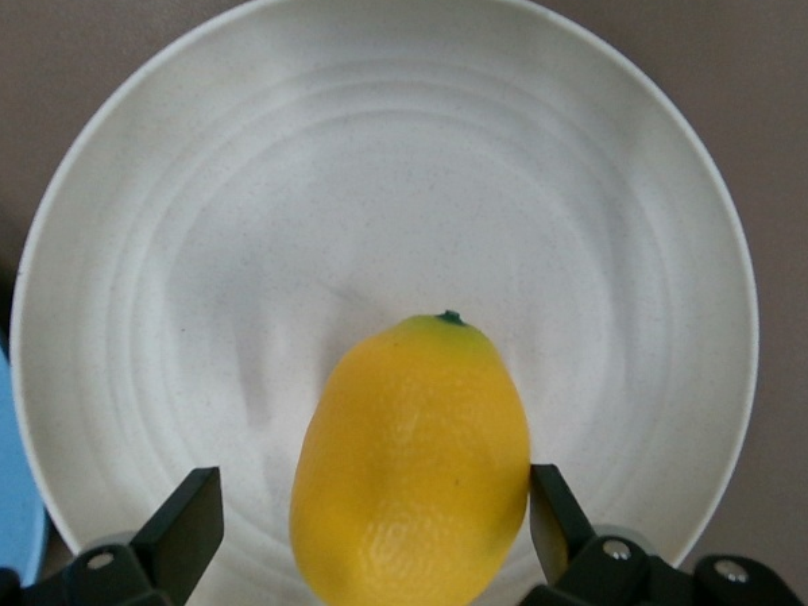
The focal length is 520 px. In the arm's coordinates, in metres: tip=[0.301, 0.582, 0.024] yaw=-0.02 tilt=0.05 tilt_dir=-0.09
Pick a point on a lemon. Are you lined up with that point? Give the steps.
Lemon: at (409, 498)
Spot straight below the gripper: (376, 474)
Gap right in the picture: about 0.009 m
Gap up in the picture: about 0.013 m (measured in the arm's xy plane; from this camera angle, the point appears below the landing spot)
Picture right, in the arm's axes = (cos(yaw), sin(yaw)) = (cos(-0.02), sin(-0.02)) = (1.000, -0.020)
Picture up, in the arm's axes = (-sin(yaw), cos(yaw)) = (0.020, 1.000)
Move = gap right * picture right + gap up * picture up = 0.009 * (1.000, -0.020) + 0.013 * (0.020, 1.000) = (0.009, 0.013) m
New position = tip + move = (0.301, 0.582) + (0.009, 0.013) = (0.310, 0.595) m
Distance to move = sqrt(0.009^2 + 0.013^2) = 0.016 m
Lined up (within 0.02 m)? 0.016 < 0.02, so yes
